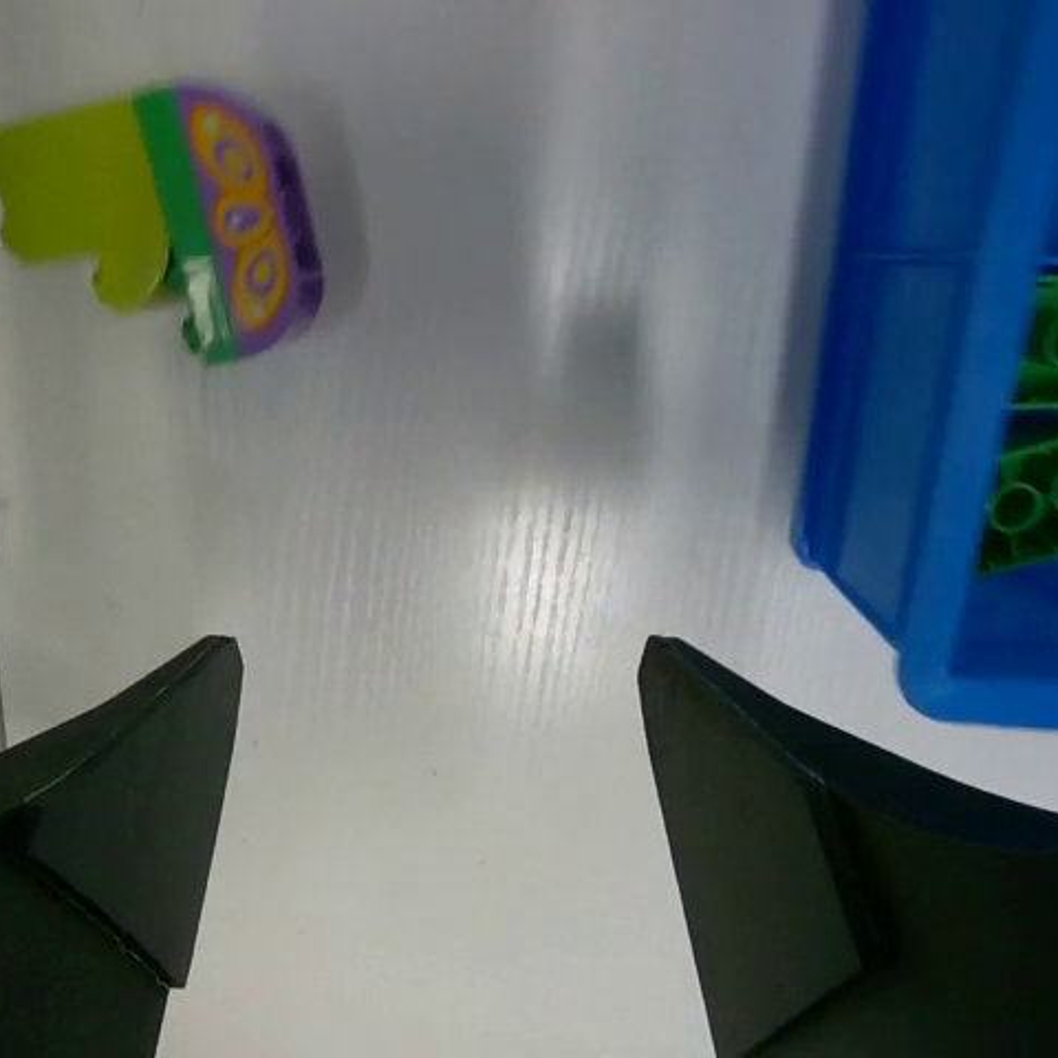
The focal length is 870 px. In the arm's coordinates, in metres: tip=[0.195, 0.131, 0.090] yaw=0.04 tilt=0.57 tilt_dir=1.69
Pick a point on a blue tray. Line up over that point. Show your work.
Blue tray: pixel (997, 122)
Where the gripper would land: (457, 508)
Gap right in the picture: about 0.095 m
Gap up in the picture: about 0.089 m
Picture right, in the arm's axes = (cos(yaw), sin(yaw)) = (cos(0.04), sin(0.04)) = (0.999, 0.040)
Picture up, in the arm's axes = (-sin(yaw), cos(yaw)) = (-0.040, 0.999)
Move = gap right * picture right + gap up * picture up = 0.095 * (0.999, 0.040) + 0.089 * (-0.040, 0.999) = (0.091, 0.093) m
New position = tip + move = (0.195, 0.131) + (0.091, 0.093) = (0.286, 0.224) m
Length of the move = sqrt(0.091^2 + 0.093^2) = 0.130 m
Already lined up (within 0.02 m)? 0.130 >= 0.02, so no
